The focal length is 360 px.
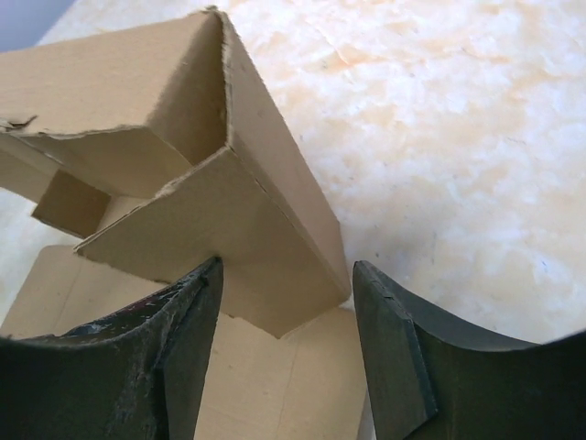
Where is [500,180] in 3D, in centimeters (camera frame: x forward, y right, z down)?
(25.1, 14.6, -3.0)

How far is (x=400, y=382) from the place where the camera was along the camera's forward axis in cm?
8.8

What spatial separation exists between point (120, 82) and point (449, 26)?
1.001 feet

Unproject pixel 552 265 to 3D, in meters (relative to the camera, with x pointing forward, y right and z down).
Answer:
(0.220, 0.161, 0.026)

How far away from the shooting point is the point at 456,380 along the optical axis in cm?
6.0

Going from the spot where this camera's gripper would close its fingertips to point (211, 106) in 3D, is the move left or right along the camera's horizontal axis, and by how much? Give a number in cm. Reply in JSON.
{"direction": "left", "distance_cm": 2.7}

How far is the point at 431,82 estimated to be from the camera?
30.1cm

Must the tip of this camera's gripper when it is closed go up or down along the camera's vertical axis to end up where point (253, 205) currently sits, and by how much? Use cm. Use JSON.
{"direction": "up", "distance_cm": 2.6}

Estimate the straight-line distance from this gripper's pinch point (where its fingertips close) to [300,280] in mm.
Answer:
47

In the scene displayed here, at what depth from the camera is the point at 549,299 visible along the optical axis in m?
0.214

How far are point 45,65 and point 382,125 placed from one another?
23.6 cm

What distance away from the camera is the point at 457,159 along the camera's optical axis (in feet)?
0.878

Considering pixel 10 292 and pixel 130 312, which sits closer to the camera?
pixel 130 312

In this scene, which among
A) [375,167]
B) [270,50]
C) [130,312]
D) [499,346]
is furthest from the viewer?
[270,50]

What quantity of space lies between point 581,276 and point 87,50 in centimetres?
28.7

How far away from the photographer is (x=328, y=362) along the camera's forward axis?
24.5 centimetres

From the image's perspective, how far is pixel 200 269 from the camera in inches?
5.11

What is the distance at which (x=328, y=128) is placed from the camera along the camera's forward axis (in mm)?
321

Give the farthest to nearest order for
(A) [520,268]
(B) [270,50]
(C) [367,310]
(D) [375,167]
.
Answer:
(B) [270,50] > (D) [375,167] > (A) [520,268] > (C) [367,310]

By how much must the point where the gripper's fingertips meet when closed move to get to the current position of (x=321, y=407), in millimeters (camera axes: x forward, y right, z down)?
(87, 23, 102)

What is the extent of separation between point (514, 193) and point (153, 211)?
234 mm

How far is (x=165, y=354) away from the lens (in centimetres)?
8.3

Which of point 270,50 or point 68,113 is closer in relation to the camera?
point 68,113

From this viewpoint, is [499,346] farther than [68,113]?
No

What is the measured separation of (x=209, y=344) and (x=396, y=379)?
0.067 meters

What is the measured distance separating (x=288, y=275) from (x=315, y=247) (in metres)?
0.025

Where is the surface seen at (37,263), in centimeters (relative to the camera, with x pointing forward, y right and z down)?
(39.1, -28.1, 4.5)
